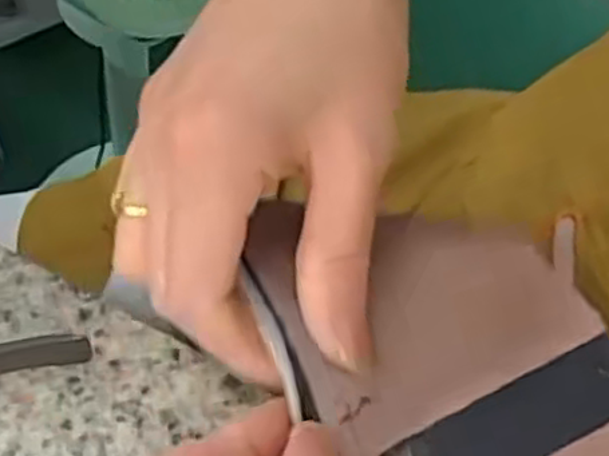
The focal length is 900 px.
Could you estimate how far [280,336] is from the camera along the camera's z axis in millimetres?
226

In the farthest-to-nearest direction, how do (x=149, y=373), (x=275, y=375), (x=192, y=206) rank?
(x=149, y=373)
(x=275, y=375)
(x=192, y=206)

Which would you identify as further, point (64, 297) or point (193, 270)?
point (64, 297)

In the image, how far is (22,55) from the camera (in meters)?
1.133

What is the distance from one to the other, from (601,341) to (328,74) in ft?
0.297

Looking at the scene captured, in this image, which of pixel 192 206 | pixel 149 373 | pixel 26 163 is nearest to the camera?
pixel 192 206

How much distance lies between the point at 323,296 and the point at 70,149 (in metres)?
1.014

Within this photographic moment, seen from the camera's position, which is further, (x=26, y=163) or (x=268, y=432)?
(x=26, y=163)

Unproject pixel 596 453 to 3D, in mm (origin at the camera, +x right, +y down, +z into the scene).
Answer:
(66, 51, 210)

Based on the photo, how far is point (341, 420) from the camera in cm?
22.3

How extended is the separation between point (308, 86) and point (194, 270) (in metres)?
0.051

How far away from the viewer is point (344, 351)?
8.63 inches

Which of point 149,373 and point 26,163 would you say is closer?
point 149,373

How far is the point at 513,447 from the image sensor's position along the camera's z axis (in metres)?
0.215

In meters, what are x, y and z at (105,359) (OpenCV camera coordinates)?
(-0.059, 0.039, 0.263)

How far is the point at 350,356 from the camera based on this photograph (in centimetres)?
22.0

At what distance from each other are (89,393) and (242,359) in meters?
0.060

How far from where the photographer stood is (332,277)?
0.219m

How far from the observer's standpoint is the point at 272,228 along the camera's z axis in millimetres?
235

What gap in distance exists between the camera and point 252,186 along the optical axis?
0.687 ft

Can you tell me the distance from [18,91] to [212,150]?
1.009 metres

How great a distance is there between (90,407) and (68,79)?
97.6cm

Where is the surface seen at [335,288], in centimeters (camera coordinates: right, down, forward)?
(0.7, 1.5, 21.9)
